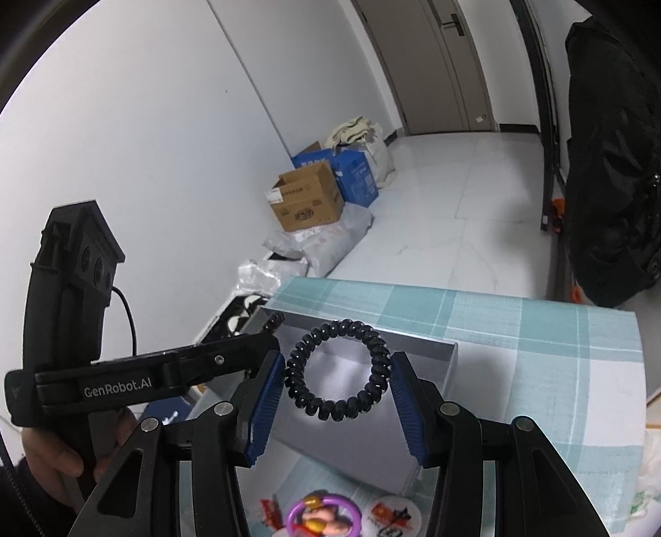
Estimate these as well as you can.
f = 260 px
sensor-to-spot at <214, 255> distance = 988 millimetres
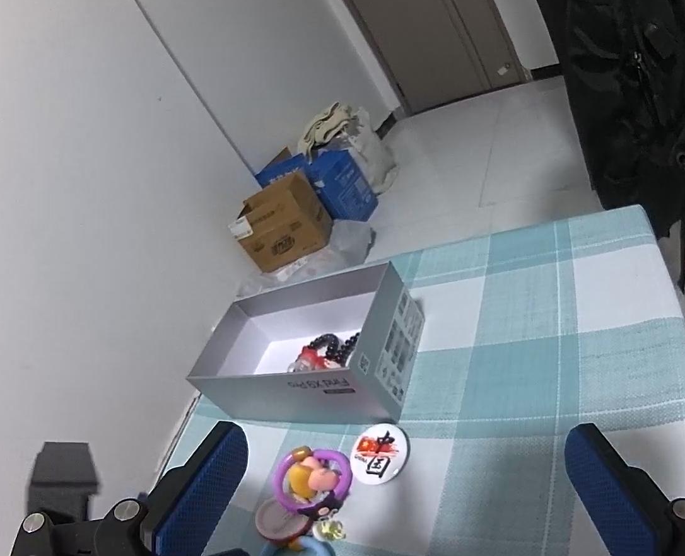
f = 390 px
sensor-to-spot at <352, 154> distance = 1499 millimetres
